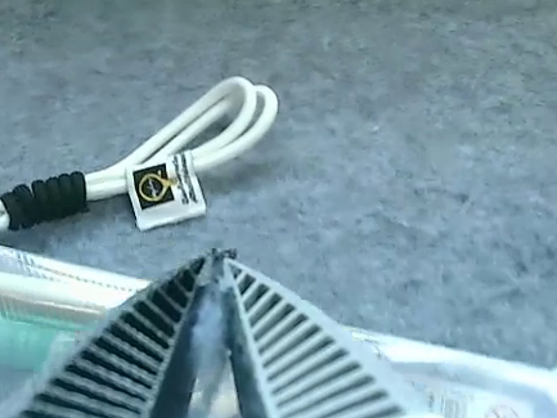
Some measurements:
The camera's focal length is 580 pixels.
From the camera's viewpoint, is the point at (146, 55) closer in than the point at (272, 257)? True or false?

false

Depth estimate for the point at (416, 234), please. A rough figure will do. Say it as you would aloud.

two hundred thirty-eight millimetres

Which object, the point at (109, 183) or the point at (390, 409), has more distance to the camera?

the point at (109, 183)

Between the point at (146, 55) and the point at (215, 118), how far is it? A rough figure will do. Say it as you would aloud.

sixty-seven millimetres

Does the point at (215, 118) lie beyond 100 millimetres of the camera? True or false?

true

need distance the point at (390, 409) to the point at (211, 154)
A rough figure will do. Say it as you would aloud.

one hundred eighty-one millimetres

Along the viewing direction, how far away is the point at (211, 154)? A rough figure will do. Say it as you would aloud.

two hundred fifty-five millimetres

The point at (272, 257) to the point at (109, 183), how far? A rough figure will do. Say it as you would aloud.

seventy-eight millimetres

